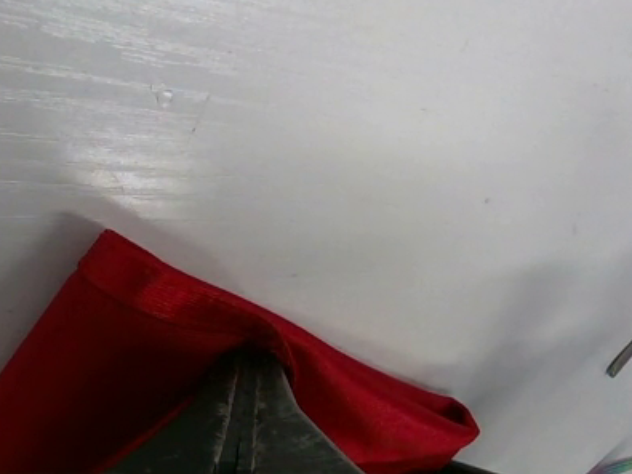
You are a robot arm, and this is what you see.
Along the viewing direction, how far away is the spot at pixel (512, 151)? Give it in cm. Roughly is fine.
18 cm

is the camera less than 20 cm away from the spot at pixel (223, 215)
yes

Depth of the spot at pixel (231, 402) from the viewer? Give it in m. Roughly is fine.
0.11 m

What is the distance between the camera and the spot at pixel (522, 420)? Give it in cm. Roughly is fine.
30 cm

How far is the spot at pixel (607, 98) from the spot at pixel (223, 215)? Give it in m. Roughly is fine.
0.14 m

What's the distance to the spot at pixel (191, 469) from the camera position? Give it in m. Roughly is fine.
0.08 m

